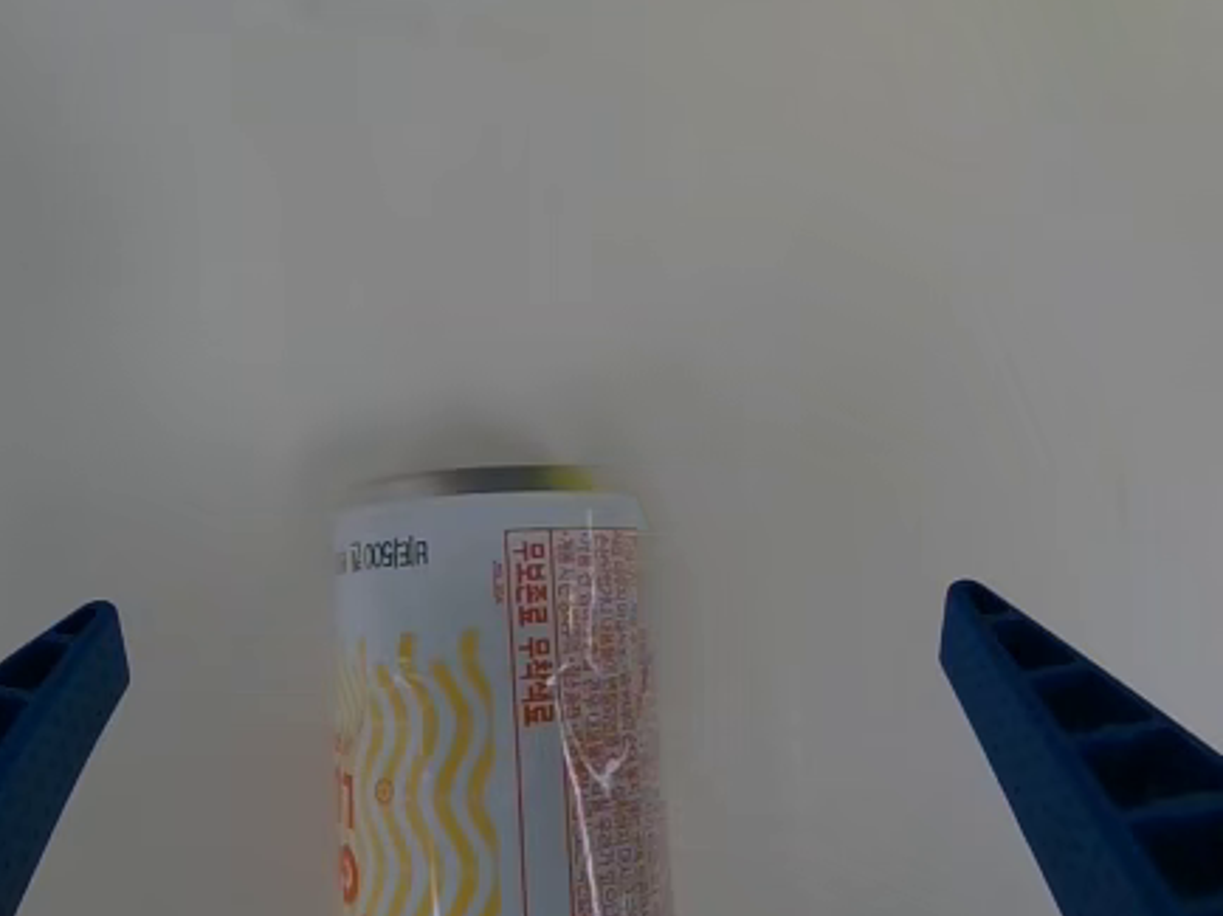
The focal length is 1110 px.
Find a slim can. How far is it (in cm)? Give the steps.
Location: (497, 841)
Edge pixels: (338, 841), (662, 835)
Size in pixels = sqrt((662 - 338)^2 + (841 - 835)^2) = 324 px
True size ≈ 4.9 cm
Depth = focal length * true size / size in pixels = 1110 * 4.9 / 324 = 16.8 cm
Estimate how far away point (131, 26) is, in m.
0.228
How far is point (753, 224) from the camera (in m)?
0.246
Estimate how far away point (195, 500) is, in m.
0.204
